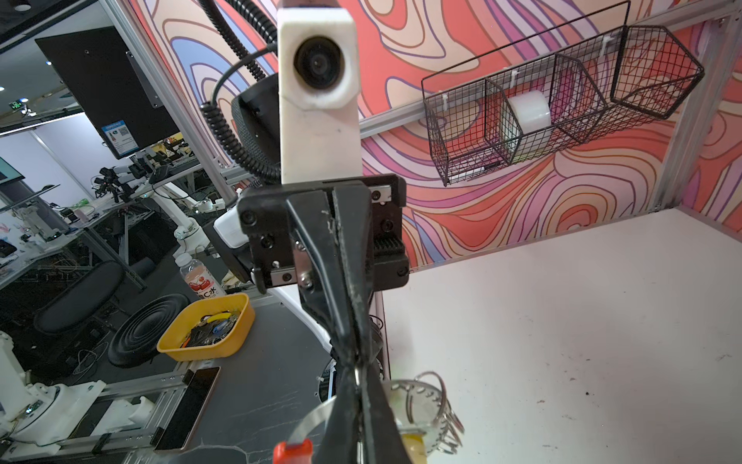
Grasp planning: width of the yellow tray at (235, 302)? Roughly is fine. Don't use digits.
twenty-six centimetres

How far is the bottle at (199, 279) from where the picture was taken? Roughly is fine. Don't use digits.
seventy-nine centimetres

the depth at the yellow tray at (235, 302)? Roughly is fine. Don't use digits.
seventy-six centimetres

